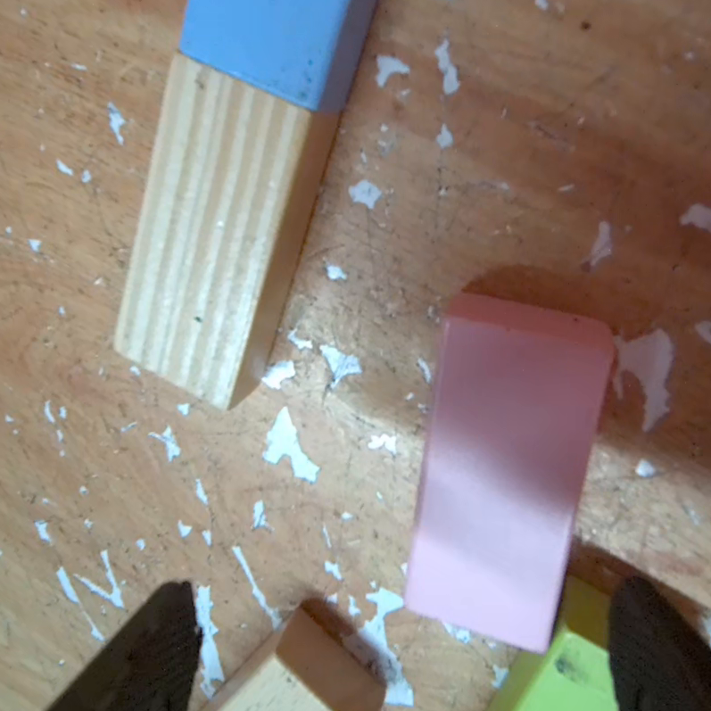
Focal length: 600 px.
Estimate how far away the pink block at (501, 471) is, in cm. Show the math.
Actual span ≈ 2.9 cm
Endpoints: (424, 455), (581, 489)
Apparent span = √((581 − 424)² + (489 − 455)²) = 161 px
Distance from the camera = focal length × actual span ÷ apparent span = 600 × 2.9 ÷ 161 = 10.8 cm
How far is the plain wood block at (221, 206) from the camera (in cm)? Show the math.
Actual span ≈ 5.9 cm
Endpoints: (170, 382), (256, 89)
Apparent span = √((256 − 170)² + (382 − 89)²) = 305 px
Distance from the camera = focal length × actual span ÷ apparent span = 600 × 5.9 ÷ 305 = 11.6 cm
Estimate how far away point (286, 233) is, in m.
0.115
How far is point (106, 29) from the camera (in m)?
0.128
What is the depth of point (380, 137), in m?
0.120
